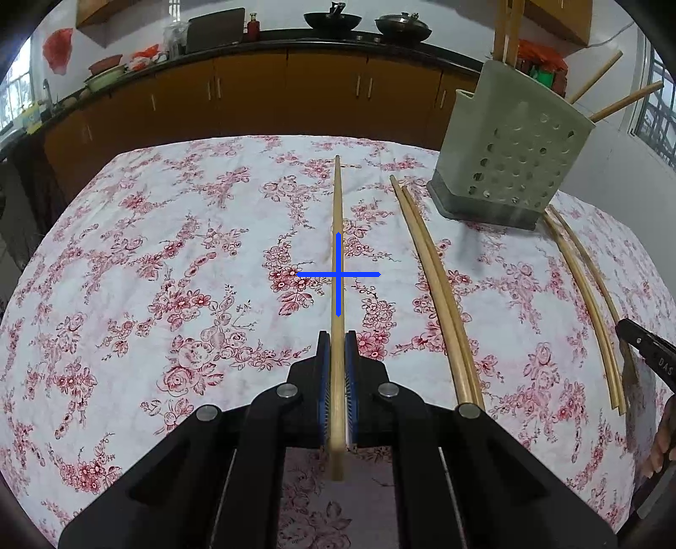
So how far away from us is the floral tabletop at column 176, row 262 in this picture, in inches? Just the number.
6.1
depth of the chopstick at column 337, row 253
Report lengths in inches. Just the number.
6.5
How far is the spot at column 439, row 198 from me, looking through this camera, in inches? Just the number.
8.7
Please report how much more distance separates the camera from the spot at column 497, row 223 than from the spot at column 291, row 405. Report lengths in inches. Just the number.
5.9
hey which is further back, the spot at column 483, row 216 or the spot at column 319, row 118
spot at column 319, row 118
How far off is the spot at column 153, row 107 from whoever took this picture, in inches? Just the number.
38.2
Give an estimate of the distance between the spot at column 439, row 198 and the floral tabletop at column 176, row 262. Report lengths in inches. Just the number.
8.8
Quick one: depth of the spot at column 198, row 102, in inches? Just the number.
40.1
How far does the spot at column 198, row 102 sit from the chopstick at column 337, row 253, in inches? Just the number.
56.8
